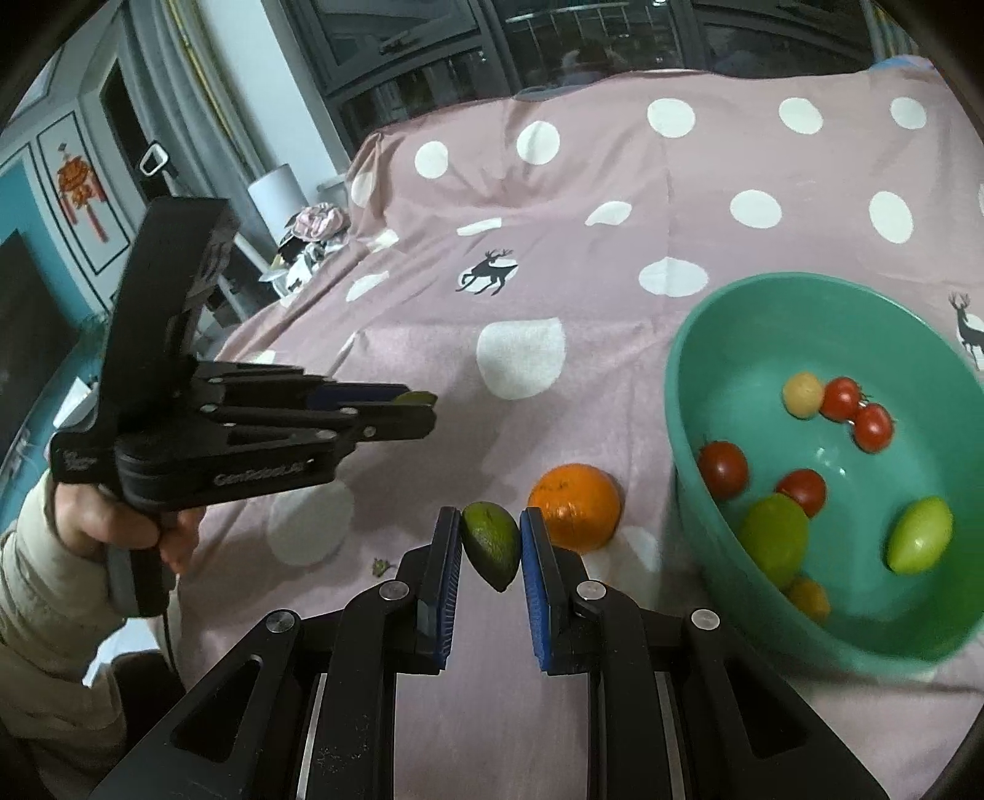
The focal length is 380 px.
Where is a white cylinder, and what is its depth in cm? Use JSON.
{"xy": [277, 191], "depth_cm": 90.2}
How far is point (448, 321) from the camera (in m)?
0.348
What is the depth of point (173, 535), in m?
0.129
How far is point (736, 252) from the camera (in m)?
0.306
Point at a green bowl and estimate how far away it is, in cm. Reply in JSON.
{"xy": [688, 382], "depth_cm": 15.1}
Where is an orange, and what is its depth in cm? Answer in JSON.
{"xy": [574, 508], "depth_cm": 15.6}
